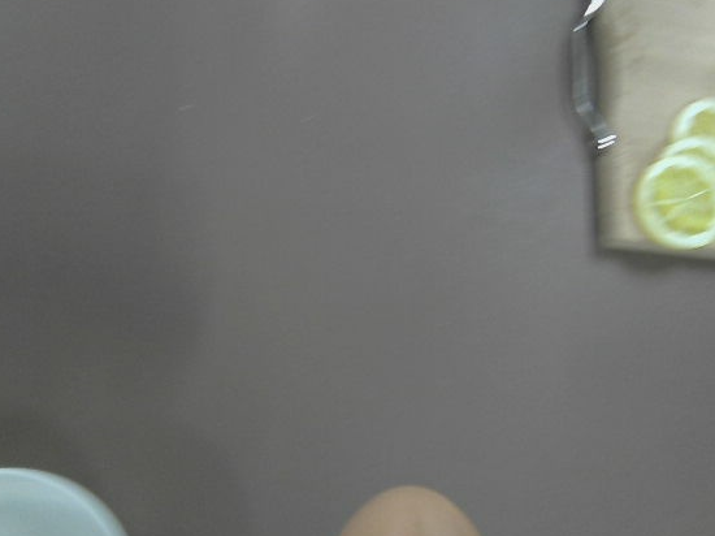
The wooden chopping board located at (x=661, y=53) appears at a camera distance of forty centimetres.
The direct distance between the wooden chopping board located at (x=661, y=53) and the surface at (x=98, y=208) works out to thirty-seven centimetres.
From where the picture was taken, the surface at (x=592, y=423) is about thirty-five centimetres away.
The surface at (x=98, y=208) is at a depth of thirty-three centimetres.
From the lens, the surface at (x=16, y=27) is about thirty-four centimetres away.
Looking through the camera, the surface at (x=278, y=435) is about thirty-one centimetres away.
